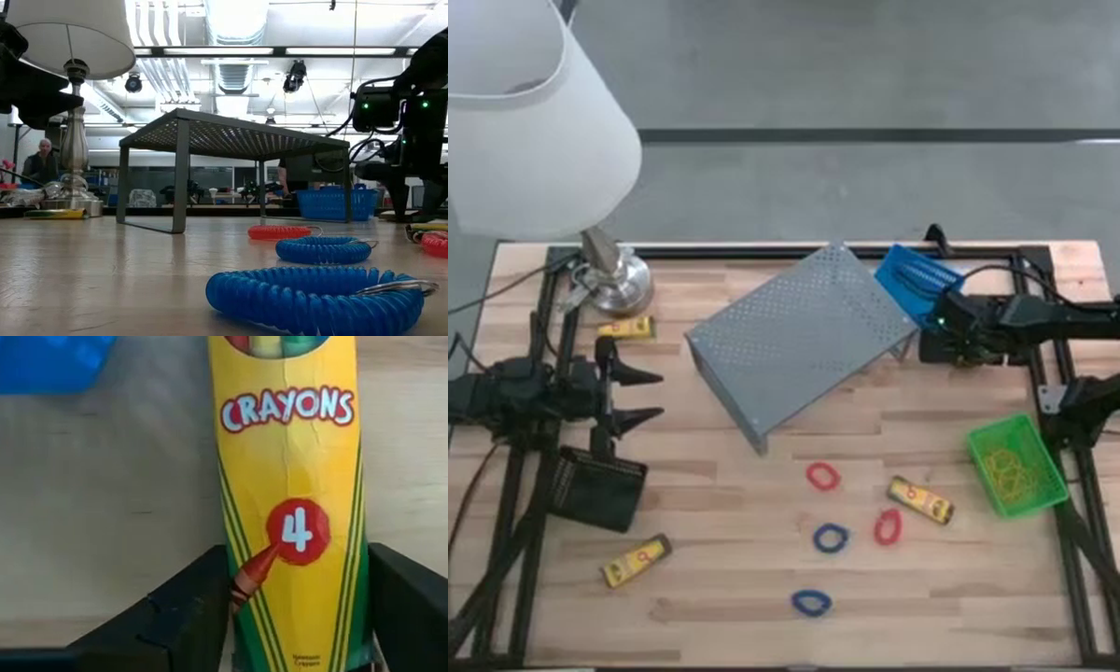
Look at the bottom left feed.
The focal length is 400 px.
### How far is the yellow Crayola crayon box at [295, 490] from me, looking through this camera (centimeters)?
8.7 cm

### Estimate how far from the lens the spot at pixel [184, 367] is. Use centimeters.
10.8 cm

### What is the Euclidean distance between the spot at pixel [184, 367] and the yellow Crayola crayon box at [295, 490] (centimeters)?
4.7 cm

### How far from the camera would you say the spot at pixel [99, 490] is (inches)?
4.5 in

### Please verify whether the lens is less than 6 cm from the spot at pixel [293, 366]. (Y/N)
N

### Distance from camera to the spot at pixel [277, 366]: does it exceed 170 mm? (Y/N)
N

